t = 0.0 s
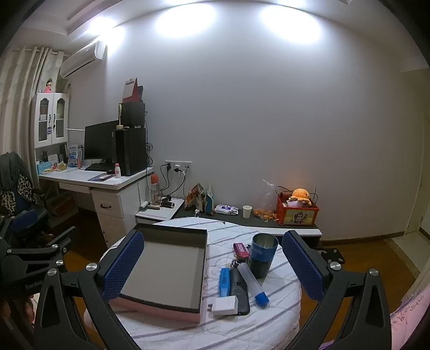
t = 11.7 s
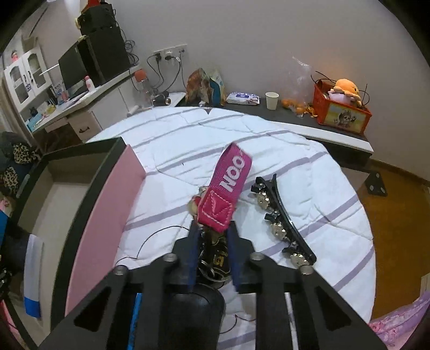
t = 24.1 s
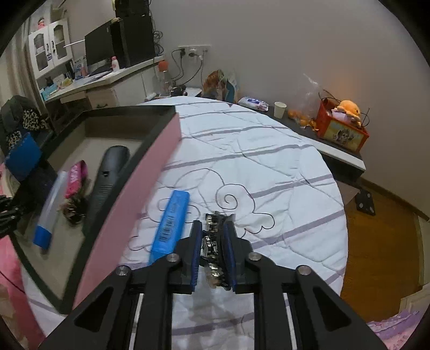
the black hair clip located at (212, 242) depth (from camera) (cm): 11.4
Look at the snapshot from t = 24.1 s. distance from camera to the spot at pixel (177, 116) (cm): 22.9
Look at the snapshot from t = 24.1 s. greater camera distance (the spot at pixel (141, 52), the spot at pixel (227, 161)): spot at pixel (141, 52)
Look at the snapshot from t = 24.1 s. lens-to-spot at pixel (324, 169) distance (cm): 21.2
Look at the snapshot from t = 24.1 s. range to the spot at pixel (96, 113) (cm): 24.6
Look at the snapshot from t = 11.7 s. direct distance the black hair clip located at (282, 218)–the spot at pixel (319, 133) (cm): 76.5
